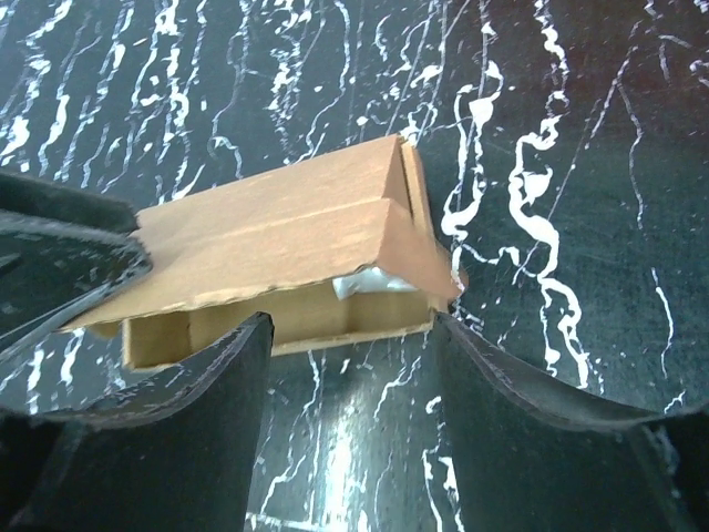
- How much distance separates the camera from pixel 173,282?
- Close to 14.2 centimeters.
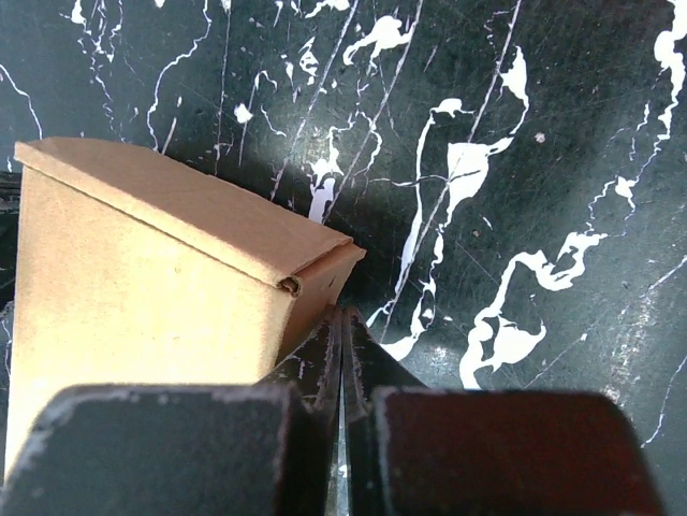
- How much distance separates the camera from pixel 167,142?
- Close to 16.1 centimeters.
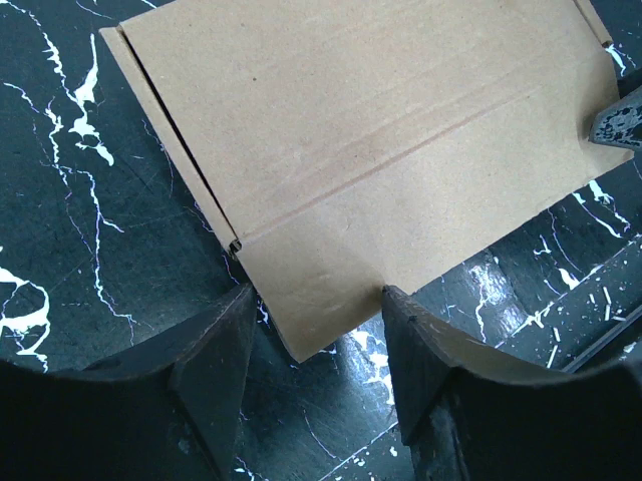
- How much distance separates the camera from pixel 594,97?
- Close to 16.6 centimeters.
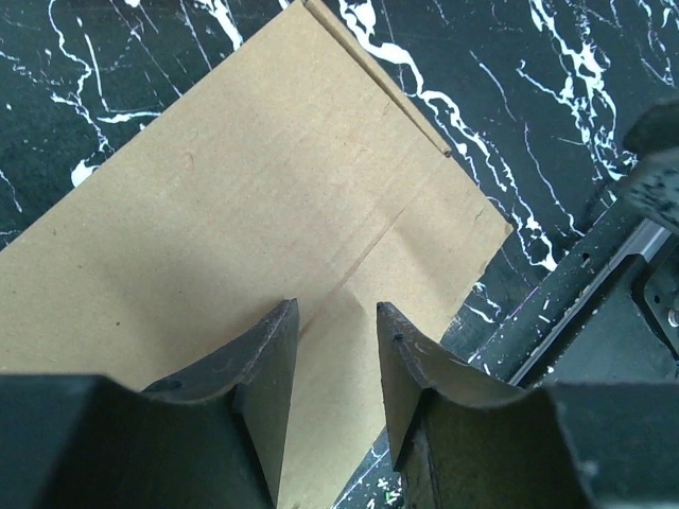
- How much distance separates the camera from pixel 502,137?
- Close to 26.9 centimeters.
